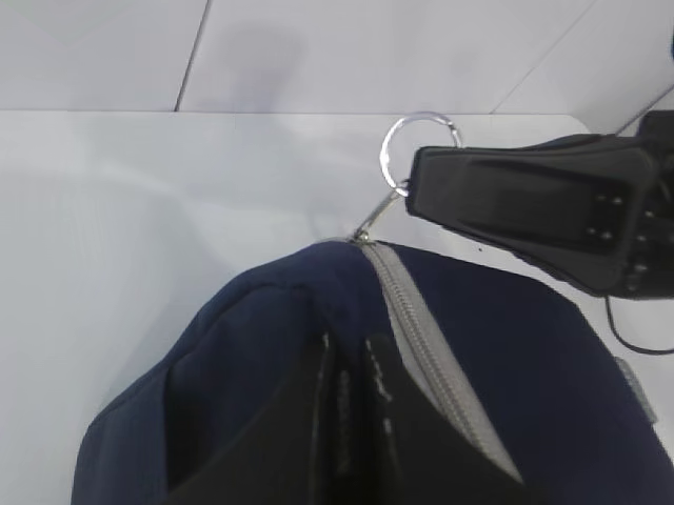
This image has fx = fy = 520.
- From the camera's point of view, is pixel column 438, row 206 more than 32 centimeters away? Write 1 for yes and 0 for no.
- 0
- Which has the larger depth value, pixel column 364, row 386 or pixel column 434, row 57?
- Pixel column 434, row 57
- How far off is pixel column 657, row 66 from whoever took this picture? Round it.
- 70 centimeters
- Please tell me the depth of pixel column 392, row 160 as seen from the camera. Round it.
- 49 centimeters
- Checking: how far is pixel column 257, row 465 from my camera right now? Round it.
- 7 centimeters
